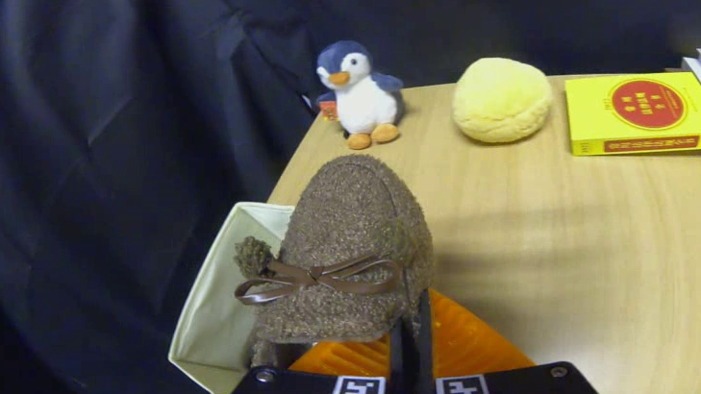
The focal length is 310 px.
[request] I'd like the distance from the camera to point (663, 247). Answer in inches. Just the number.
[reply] 9.6
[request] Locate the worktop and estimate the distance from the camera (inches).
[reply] (635, 258), 10.4 inches
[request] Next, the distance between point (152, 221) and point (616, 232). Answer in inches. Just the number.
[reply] 39.4
